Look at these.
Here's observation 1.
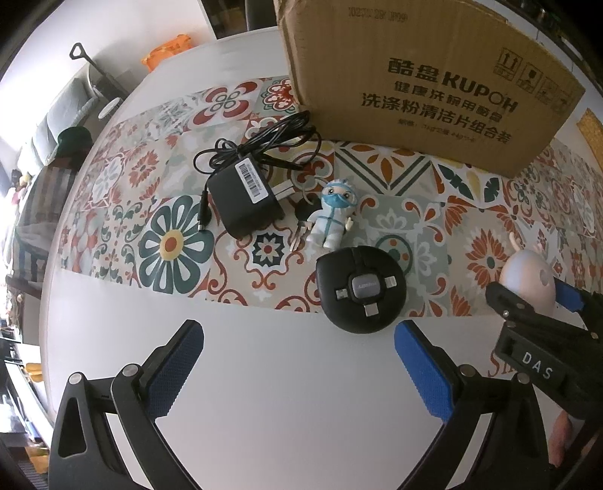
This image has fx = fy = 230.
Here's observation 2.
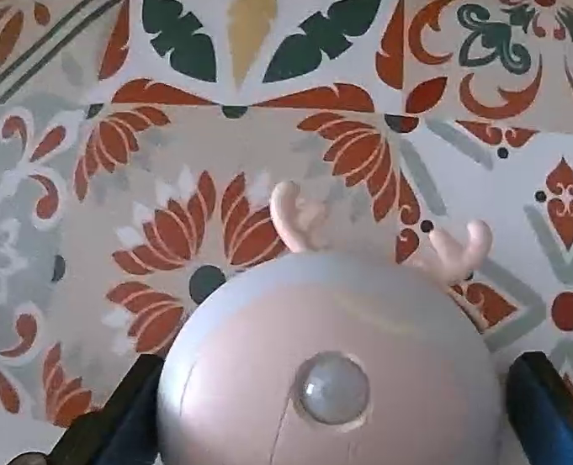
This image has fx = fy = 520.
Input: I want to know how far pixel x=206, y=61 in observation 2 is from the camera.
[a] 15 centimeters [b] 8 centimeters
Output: a
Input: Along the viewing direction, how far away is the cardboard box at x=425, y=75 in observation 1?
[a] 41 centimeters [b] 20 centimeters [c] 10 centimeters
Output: c
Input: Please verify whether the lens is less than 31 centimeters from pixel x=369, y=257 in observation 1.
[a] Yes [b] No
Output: a
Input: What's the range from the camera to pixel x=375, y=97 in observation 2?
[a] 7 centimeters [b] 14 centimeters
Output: b
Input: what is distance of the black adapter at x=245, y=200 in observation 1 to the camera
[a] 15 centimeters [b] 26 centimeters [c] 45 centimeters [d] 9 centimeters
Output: a
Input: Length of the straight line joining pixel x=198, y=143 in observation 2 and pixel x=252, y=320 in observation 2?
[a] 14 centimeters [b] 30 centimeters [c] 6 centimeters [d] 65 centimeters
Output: c
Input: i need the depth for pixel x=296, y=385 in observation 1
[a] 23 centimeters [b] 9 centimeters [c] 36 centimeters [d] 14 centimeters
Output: d
